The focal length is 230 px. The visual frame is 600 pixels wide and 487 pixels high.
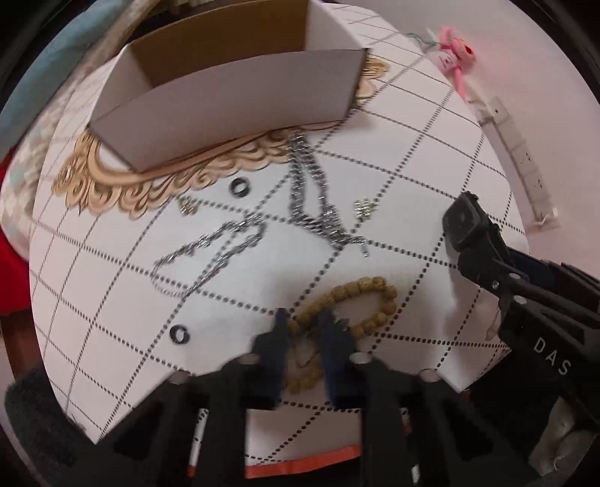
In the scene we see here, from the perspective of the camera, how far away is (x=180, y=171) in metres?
0.146

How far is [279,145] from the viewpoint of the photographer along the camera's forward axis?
0.152 meters

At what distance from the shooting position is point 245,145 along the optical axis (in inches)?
5.92

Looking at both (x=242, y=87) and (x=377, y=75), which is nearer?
(x=242, y=87)

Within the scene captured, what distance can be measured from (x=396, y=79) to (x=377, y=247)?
18.8cm

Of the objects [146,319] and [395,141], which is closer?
[146,319]

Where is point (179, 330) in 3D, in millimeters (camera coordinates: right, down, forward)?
(-79, 50, 128)

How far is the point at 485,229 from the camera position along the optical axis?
0.108 meters

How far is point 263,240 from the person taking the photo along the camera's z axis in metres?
0.141

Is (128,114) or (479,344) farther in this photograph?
(479,344)

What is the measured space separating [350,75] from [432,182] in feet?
0.337

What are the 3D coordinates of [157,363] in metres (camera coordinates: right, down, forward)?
(-0.100, 0.075, 0.123)

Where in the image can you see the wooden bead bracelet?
(360, 300)

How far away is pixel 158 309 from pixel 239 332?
5.8 centimetres

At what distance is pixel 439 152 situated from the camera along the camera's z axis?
0.161 m

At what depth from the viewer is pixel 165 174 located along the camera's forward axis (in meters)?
0.145

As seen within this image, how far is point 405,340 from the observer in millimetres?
136

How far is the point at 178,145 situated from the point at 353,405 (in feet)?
0.600
